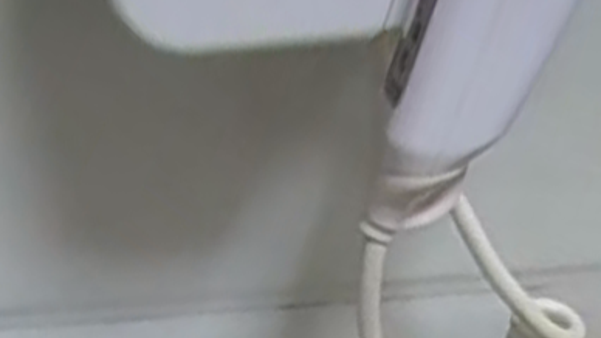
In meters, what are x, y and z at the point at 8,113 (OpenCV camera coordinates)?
(-0.085, -0.016, 0.352)

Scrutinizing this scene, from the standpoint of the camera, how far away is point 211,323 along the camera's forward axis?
14.98 inches

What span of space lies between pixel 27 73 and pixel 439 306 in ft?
0.477

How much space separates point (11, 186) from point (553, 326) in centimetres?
16.1

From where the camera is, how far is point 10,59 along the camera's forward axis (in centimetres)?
34.7

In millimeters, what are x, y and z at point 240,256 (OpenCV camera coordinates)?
(-18, 26, 362)

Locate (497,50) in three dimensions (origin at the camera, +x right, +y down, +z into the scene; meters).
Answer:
(0.054, -0.032, 0.339)

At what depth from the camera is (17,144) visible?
1.164 feet

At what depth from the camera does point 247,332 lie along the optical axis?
1.257 ft

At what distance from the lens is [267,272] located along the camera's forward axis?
0.366 m

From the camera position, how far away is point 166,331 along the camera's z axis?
0.385m

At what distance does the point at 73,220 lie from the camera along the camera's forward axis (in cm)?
36.0

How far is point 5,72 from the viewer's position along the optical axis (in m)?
0.349

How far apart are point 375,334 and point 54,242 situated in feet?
0.363

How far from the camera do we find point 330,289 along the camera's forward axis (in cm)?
37.1
